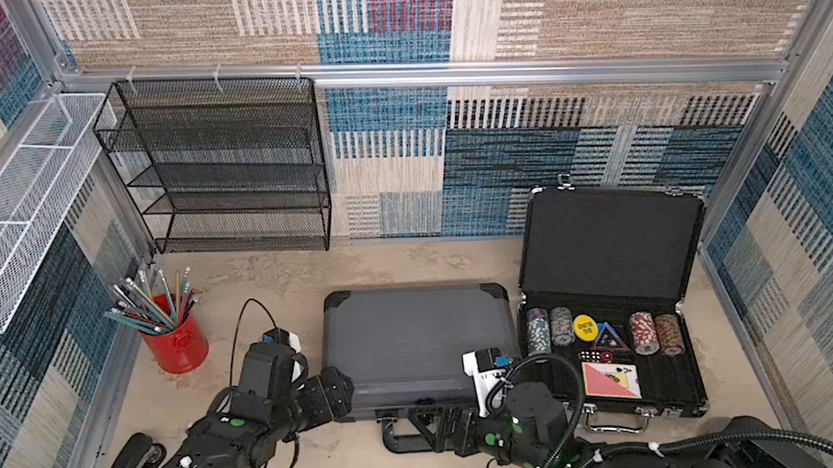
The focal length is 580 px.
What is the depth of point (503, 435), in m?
0.767
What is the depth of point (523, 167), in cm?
114.2
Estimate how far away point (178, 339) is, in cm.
96.6
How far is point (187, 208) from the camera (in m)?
1.174
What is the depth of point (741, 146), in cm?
108.0
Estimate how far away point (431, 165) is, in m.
1.136
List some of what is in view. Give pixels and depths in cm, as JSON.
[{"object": "black poker set case", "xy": [612, 271], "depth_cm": 105.9}, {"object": "brown poker chip stack", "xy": [668, 325], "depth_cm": 103.8}, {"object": "grey poker chip stack", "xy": [560, 318], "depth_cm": 105.0}, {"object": "red poker chip stack", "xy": [643, 329], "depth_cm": 102.5}, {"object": "black mesh shelf rack", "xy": [219, 158], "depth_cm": 110.9}, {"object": "yellow dealer button", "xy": [585, 328], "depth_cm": 105.3}]
